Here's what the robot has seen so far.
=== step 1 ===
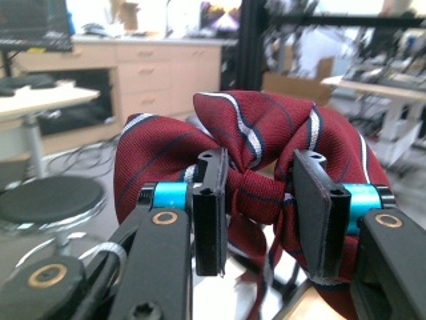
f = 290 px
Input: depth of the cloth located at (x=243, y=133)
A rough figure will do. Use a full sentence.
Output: Seen from the camera, the cloth located at (x=243, y=133) lies at a depth of 5 in.
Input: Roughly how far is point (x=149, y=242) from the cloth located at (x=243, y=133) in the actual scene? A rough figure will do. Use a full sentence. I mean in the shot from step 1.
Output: The vector from point (x=149, y=242) to the cloth located at (x=243, y=133) has a length of 3 in.
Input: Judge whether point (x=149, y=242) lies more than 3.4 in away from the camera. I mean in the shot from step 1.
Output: No.
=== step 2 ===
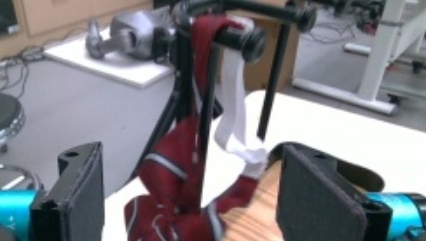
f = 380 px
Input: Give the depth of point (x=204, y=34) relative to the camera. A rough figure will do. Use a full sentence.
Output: Point (x=204, y=34) appears at a camera distance of 6 in.
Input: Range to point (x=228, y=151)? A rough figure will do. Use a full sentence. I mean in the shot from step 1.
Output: The photo places point (x=228, y=151) at a depth of 4 in.
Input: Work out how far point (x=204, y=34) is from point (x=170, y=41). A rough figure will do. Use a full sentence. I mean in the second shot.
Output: Point (x=170, y=41) lies at a distance from point (x=204, y=34) of about 85 in.
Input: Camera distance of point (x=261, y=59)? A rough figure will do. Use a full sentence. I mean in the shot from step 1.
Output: Point (x=261, y=59) is at a depth of 45 in.
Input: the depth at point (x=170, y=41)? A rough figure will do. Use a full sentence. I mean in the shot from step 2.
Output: Point (x=170, y=41) is at a depth of 89 in.
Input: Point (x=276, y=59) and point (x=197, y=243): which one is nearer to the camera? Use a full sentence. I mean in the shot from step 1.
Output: In the comparison between point (x=276, y=59) and point (x=197, y=243), the closer to the camera is point (x=197, y=243).
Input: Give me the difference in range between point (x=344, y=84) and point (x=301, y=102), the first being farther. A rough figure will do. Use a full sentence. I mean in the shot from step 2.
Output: How much farther point (x=344, y=84) is than point (x=301, y=102) from the camera: 62 in.
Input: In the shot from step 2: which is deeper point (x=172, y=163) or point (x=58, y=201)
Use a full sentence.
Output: Between point (x=172, y=163) and point (x=58, y=201), the greater distance from the camera belongs to point (x=172, y=163).
